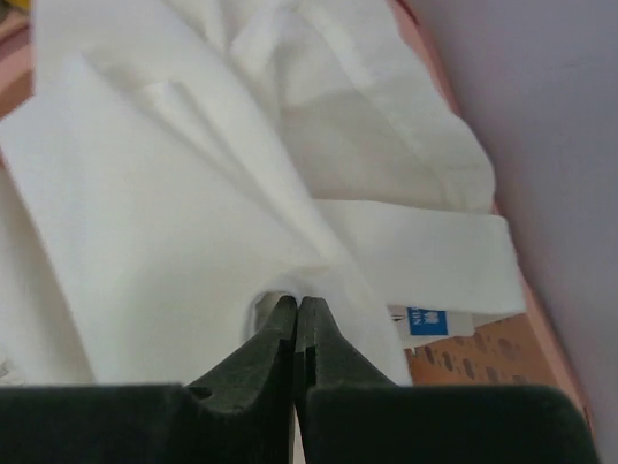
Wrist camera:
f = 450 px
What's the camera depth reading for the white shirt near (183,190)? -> Close to 14.7 centimeters.
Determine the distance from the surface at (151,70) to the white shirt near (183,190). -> About 4.3 centimeters, straight-line.
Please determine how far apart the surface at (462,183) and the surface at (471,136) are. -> Just about 1.9 centimeters.
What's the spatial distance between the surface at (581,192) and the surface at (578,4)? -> About 6.4 centimeters apart.
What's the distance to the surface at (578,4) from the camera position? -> Around 14.0 centimeters.
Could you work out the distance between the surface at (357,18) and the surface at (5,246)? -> Close to 15.2 centimeters.
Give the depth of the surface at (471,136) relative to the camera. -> It's about 18.3 centimeters away.
